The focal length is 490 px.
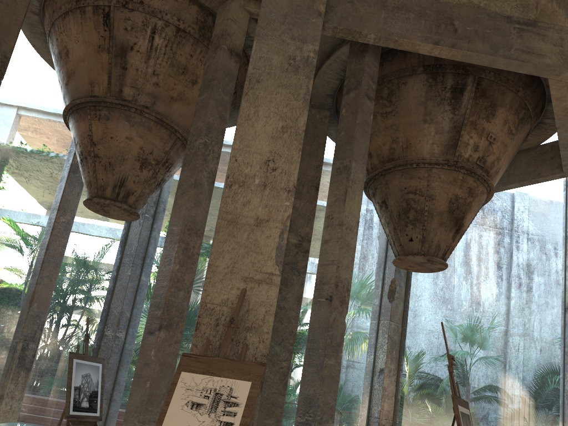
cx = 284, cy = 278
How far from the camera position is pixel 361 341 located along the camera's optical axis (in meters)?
42.0

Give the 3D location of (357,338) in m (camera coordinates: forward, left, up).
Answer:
(42.71, -6.44, -5.18)

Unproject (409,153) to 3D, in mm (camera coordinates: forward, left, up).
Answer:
(6993, -1794, 1801)

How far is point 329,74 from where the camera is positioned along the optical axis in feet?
25.0

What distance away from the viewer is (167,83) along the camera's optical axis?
6793 millimetres

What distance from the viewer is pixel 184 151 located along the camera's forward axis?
7505 mm

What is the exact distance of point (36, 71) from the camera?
21491 millimetres

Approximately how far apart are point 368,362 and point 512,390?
17864 millimetres

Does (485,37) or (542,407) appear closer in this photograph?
(485,37)

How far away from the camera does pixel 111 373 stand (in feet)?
30.1

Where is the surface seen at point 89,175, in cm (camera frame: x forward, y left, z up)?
(698, 279, 149)

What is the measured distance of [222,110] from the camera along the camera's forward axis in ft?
20.3

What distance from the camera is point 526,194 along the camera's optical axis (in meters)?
50.4

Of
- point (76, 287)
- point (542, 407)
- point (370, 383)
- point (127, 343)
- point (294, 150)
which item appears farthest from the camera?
point (542, 407)

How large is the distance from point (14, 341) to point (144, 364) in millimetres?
4053

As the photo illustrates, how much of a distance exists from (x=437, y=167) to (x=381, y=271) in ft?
112

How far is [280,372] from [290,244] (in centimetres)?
206

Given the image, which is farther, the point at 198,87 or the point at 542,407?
the point at 542,407

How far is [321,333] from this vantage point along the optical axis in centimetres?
554

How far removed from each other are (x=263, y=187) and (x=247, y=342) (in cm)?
137

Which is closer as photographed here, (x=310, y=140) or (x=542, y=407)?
(x=310, y=140)

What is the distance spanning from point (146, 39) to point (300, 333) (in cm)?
3883

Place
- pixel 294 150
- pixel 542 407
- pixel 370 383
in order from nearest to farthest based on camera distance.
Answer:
1. pixel 294 150
2. pixel 370 383
3. pixel 542 407
